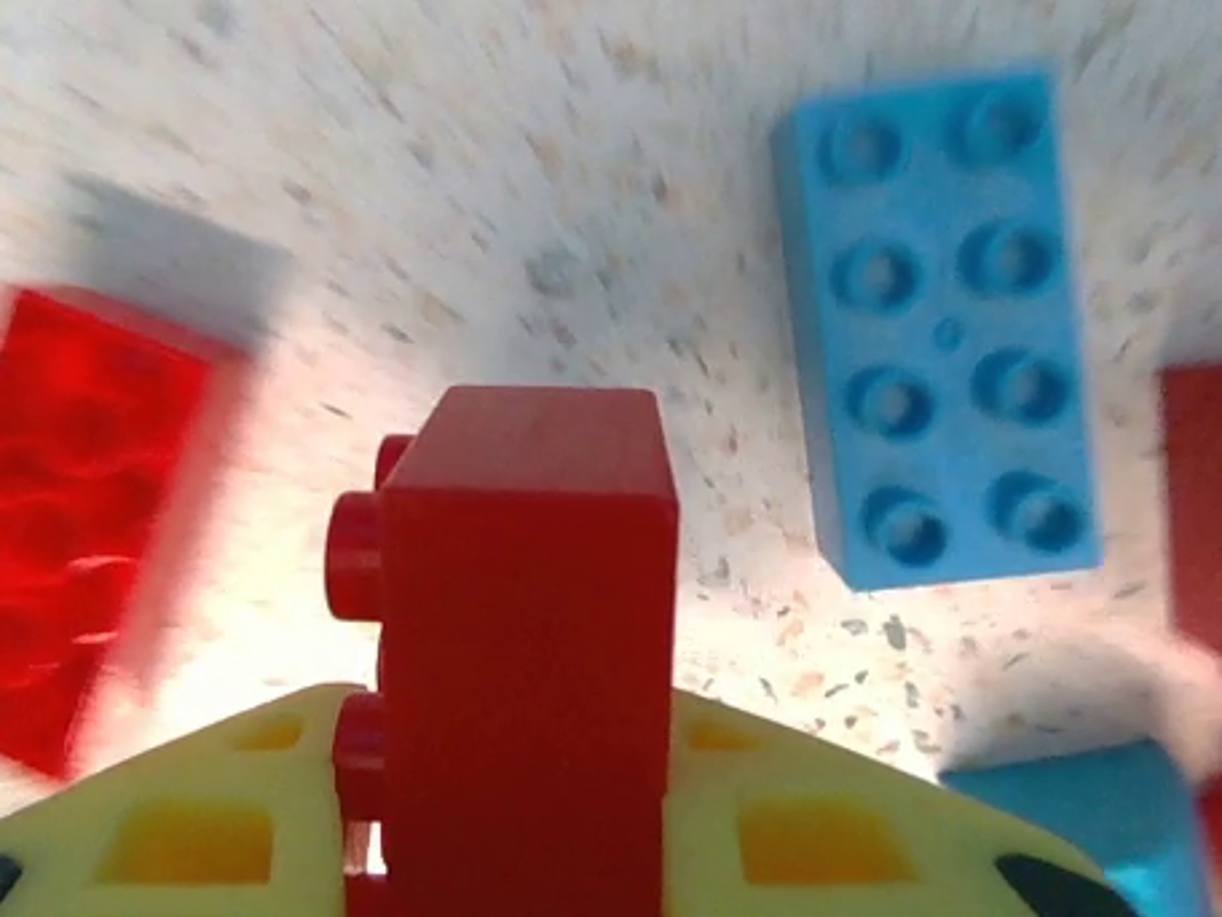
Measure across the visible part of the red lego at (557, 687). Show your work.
Physical size ~ 1.7 cm
Opposite edges: (384, 687), (668, 687)
Apparent size = 668 - 384 = 284 px
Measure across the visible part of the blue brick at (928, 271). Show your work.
Physical size ~ 6.2 cm
Opposite edges: (908, 88), (963, 578)
Apparent size = sqrt((963 - 908)**2 + (578 - 88)**2) = 493 px
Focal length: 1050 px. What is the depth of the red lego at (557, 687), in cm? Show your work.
Distance from the camera = focal length * physical size / apparent size = 1050 * 1.7 / 284 = 6.3 cm
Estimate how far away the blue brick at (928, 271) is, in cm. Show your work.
Distance from the camera = focal length * physical size / apparent size = 1050 * 6.2 / 493 = 13.2 cm
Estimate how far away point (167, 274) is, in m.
0.161
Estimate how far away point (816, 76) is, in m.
0.149
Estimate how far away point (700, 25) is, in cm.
15.1
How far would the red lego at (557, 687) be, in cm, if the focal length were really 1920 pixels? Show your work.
Distance from the camera = focal length * physical size / apparent size = 1920 * 1.7 / 284 = 11.5 cm
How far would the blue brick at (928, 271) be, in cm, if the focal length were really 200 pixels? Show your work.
Distance from the camera = focal length * physical size / apparent size = 200 * 6.2 / 493 = 2.5 cm
